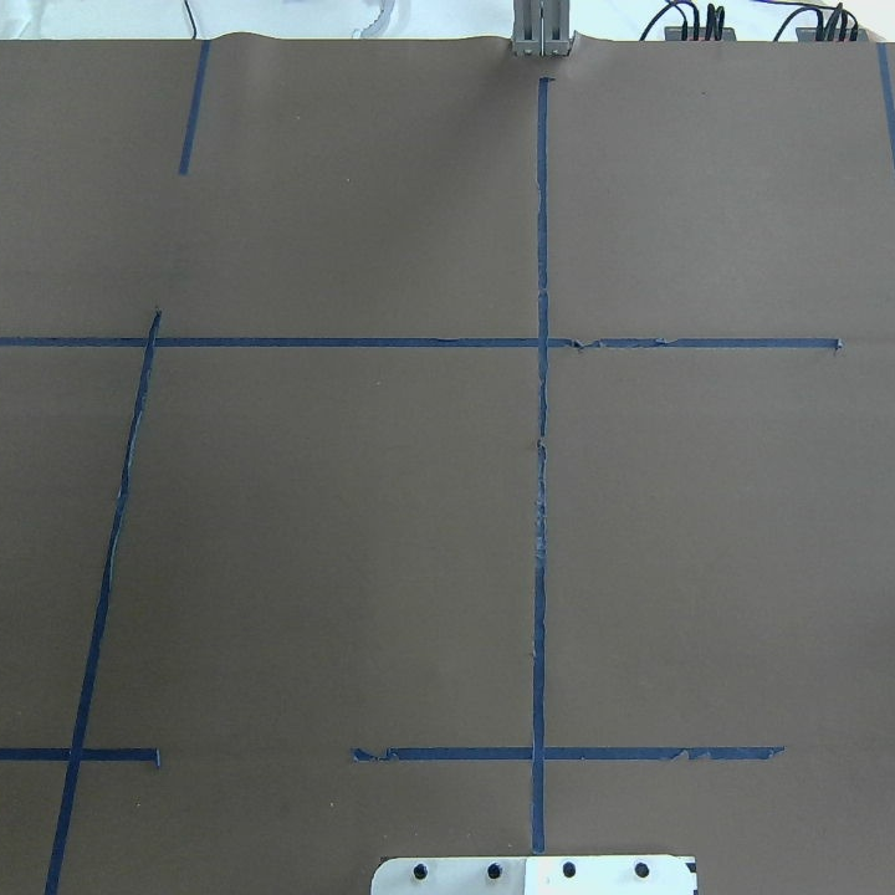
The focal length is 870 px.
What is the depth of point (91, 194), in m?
0.957
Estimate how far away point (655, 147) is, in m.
0.984
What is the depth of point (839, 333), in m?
0.900
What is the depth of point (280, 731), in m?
0.760
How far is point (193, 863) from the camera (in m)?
0.721
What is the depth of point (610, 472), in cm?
85.0
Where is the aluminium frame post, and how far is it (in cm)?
(540, 27), 99.0 cm
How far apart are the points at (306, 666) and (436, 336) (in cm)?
34.8
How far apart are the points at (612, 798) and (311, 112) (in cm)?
80.0
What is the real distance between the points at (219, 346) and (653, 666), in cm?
53.9
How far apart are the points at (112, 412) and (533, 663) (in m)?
0.485
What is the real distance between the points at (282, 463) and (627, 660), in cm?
38.3
